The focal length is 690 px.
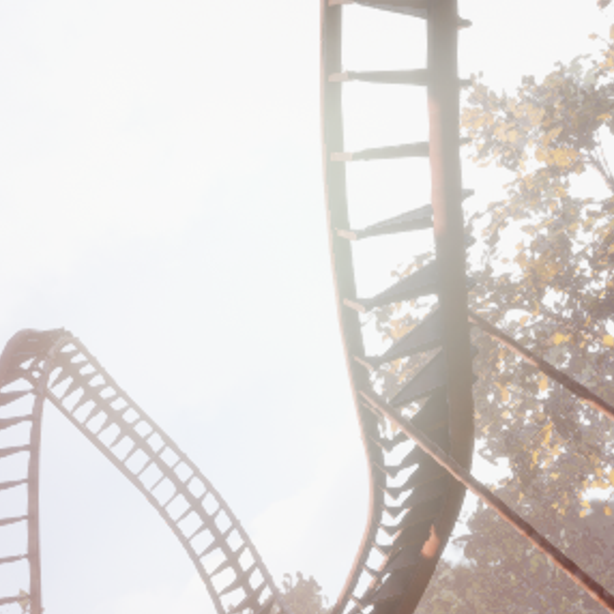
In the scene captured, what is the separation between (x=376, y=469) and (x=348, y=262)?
171 inches

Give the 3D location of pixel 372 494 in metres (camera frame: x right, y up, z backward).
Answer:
(1.03, -3.05, -13.03)

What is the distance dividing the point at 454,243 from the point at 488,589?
7587 centimetres

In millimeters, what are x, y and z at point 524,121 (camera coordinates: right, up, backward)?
(19002, 16810, -61463)

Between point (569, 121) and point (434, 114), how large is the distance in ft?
197

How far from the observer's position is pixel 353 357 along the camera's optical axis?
9.84 metres

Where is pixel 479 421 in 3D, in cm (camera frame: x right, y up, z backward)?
(1835, -1138, -8271)

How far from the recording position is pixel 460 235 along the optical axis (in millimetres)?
8842

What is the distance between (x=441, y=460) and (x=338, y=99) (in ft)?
15.8

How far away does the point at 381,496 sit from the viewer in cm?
1320

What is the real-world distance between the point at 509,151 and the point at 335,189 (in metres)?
59.3

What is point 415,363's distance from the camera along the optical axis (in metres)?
50.7

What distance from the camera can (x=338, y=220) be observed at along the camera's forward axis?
8.77 meters

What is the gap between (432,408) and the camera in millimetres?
11256

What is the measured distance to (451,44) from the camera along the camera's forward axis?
8117mm

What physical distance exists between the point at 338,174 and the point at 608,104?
56.2 meters

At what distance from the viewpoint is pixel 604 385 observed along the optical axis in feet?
243

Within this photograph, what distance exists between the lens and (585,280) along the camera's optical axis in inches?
2160
